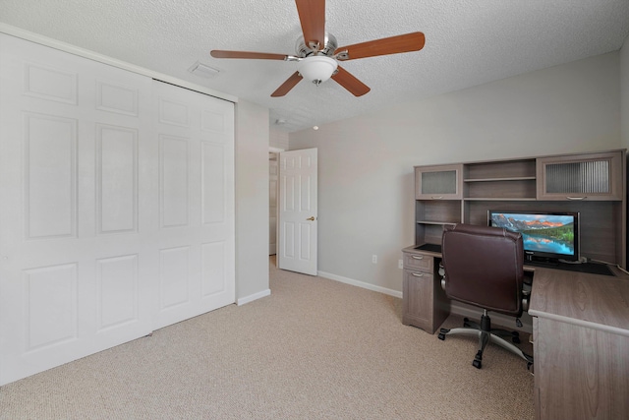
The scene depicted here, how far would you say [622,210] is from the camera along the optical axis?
1901 mm

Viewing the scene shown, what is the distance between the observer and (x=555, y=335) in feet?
3.69

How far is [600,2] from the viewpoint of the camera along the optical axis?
1.61 metres

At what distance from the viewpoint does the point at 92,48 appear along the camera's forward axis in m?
2.07

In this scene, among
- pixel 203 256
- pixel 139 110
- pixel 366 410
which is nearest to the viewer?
pixel 366 410

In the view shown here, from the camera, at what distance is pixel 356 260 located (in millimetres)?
3850

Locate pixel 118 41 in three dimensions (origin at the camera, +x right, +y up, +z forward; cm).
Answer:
(-147, 126, 198)

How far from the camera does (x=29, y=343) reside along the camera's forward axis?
1895mm

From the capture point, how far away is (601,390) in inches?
41.6

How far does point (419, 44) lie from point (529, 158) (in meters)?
1.50

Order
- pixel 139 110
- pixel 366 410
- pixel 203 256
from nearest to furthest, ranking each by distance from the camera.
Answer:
pixel 366 410 < pixel 139 110 < pixel 203 256

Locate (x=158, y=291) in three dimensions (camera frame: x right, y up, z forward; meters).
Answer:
(-1.50, -0.78, 2.54)

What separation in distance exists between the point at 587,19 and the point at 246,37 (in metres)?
2.32

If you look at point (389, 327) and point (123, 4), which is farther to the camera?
point (389, 327)

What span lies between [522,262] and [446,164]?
3.77 ft

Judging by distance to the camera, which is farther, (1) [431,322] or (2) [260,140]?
(2) [260,140]

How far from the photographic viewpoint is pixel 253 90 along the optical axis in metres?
2.87

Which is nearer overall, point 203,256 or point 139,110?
point 139,110

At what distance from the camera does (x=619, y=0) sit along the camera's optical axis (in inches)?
62.6

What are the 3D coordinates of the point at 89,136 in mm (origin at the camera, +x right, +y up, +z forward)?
(-1793, 589, 2115)

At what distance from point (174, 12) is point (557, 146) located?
3.22 meters

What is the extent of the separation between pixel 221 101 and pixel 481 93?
9.10 ft

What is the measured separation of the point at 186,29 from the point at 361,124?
2.46 m
